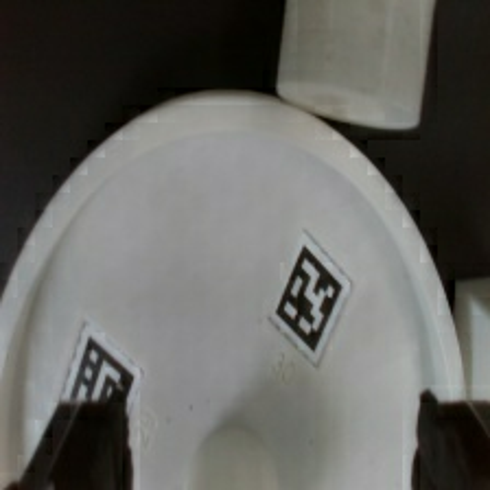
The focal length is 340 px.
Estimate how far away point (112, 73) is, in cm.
12.6
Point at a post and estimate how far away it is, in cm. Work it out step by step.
Pixel: (355, 55)
Edge pixels: (280, 50), (425, 67)
Size in the image = √((425 - 280)² + (67 - 50)²) = 146 px
Physical size ≈ 4.0 cm
Depth = focal length × physical size / size in the image = 340 × 4.0 / 146 = 9.3 cm
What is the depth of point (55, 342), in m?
0.137
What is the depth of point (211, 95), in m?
0.115
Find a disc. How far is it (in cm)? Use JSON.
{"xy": [208, 241], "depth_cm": 13.5}
